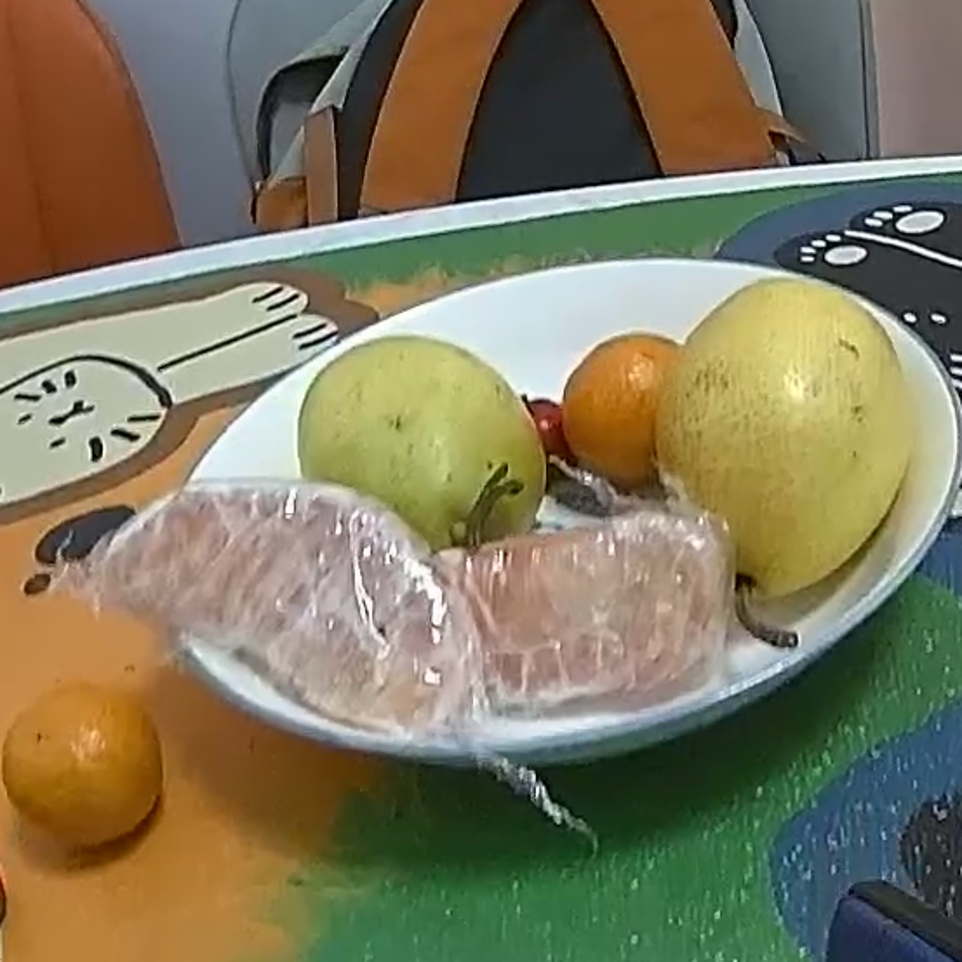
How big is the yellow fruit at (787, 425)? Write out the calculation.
Physical size ≈ 6.6 cm
Endpoints: (707, 314), (871, 541)
Apparent size = √((871 - 707)² + (541 - 314)²) = 280 px
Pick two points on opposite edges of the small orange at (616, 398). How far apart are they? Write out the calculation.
Physical size ≈ 3.8 cm
Endpoints: (603, 475), (628, 334)
Apparent size = √((628 - 603)² + (475 - 334)²) = 143 px
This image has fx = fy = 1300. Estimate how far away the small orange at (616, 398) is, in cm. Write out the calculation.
Distance = focal length × physical size / apparent size = 1300 × 3.8 / 143 = 34.5 cm
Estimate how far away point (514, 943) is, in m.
0.258
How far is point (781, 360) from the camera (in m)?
0.282
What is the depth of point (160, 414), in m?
0.489
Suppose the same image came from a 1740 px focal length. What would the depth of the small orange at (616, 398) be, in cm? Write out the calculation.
Distance = focal length × physical size / apparent size = 1740 × 3.8 / 143 = 46.2 cm
